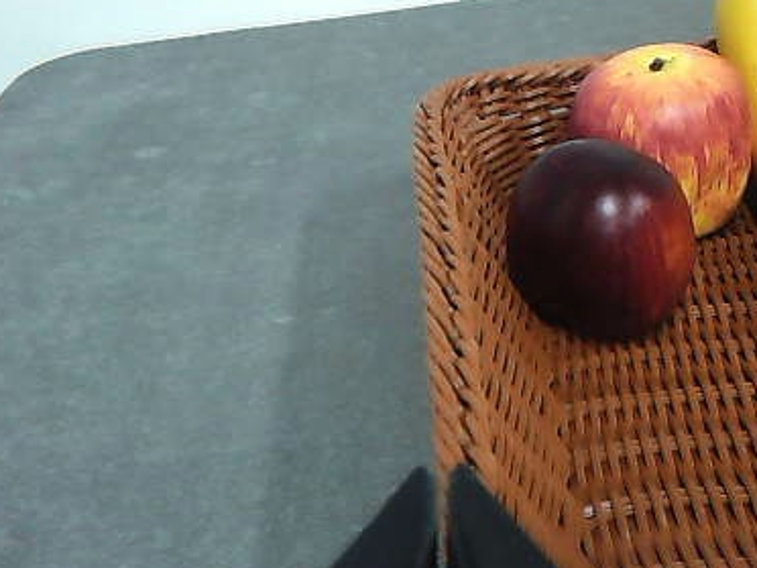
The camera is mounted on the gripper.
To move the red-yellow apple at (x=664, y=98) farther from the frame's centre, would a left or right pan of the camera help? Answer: left
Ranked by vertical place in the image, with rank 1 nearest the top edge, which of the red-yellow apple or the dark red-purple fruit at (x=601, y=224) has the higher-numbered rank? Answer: the dark red-purple fruit
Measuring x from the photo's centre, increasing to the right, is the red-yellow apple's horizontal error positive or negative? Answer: positive
